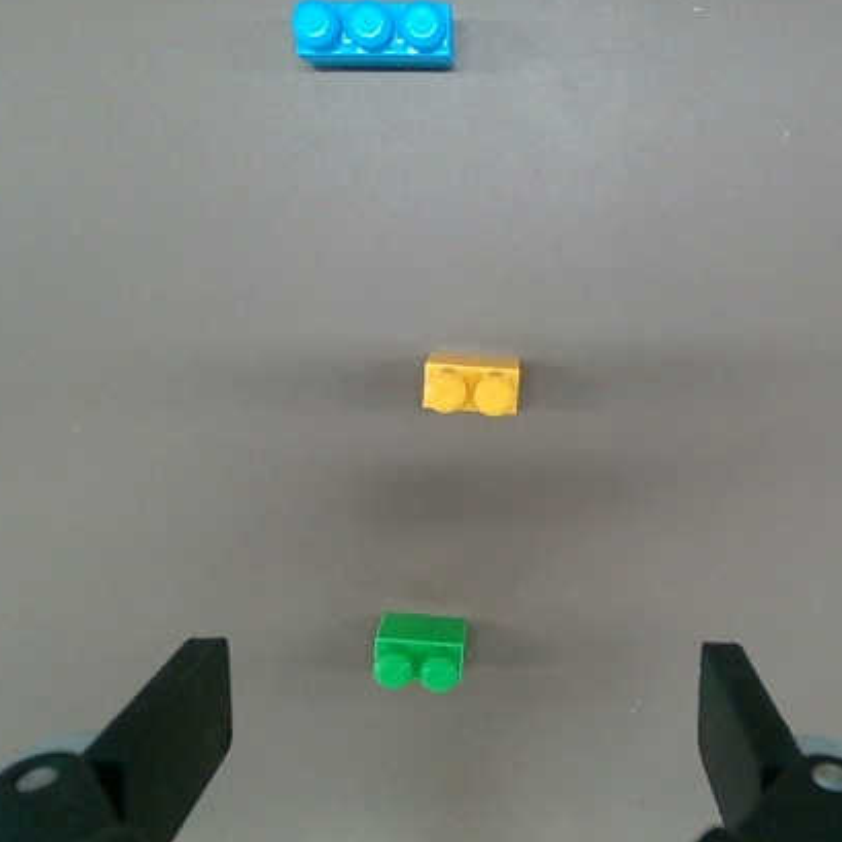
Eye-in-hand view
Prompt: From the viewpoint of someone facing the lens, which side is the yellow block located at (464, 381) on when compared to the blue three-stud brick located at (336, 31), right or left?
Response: left

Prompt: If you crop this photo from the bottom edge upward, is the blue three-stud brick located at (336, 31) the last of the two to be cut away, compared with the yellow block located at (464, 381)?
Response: yes

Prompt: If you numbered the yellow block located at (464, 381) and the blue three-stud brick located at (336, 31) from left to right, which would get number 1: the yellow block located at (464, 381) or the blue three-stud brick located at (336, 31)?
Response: the blue three-stud brick

